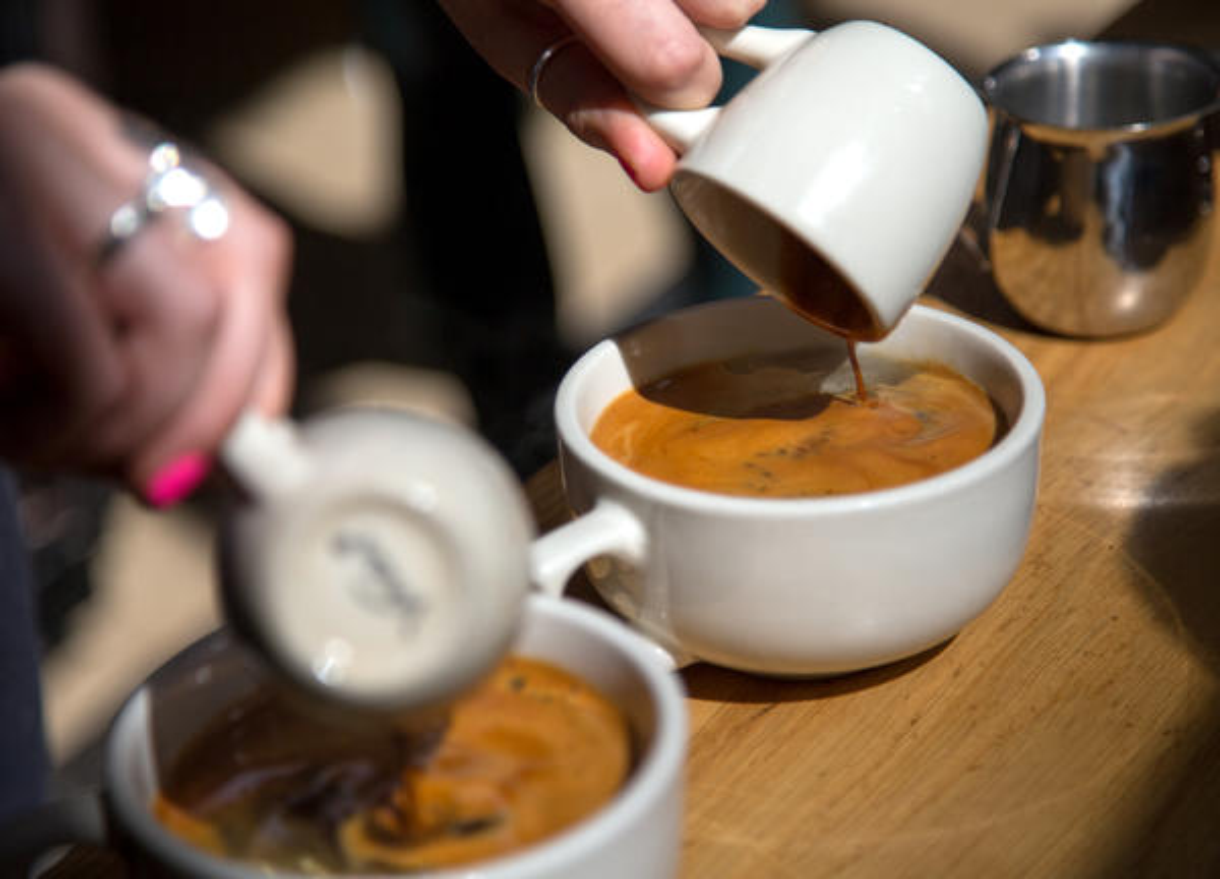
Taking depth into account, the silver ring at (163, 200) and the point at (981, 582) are 239 mm apart.
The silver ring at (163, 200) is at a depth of 427 mm.
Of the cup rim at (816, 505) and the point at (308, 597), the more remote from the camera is the cup rim at (816, 505).
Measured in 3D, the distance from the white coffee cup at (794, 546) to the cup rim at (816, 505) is 10 mm.
